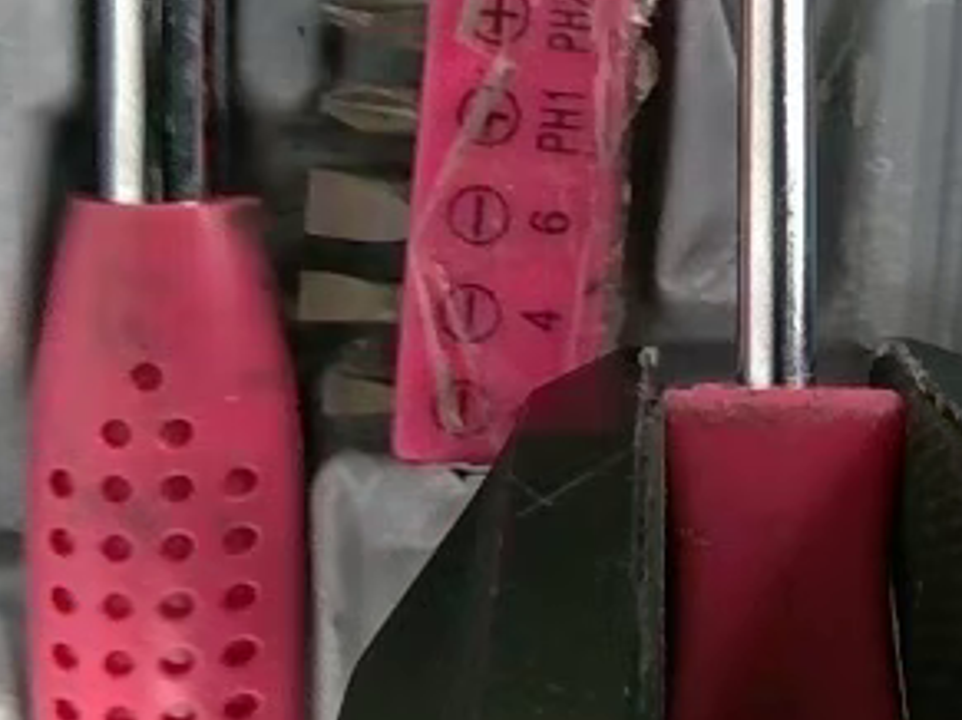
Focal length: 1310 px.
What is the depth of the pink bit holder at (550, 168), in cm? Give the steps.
Real size ≈ 1.7 cm
Edge pixels: (416, 156), (630, 176)
Size in the image = sqrt((630 - 416)^2 + (176 - 156)^2) = 215 px
Distance = focal length * real size / size in the image = 1310 * 1.7 / 215 = 10.4 cm
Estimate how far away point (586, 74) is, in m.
0.103
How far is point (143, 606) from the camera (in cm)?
10.3
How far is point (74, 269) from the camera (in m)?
0.100
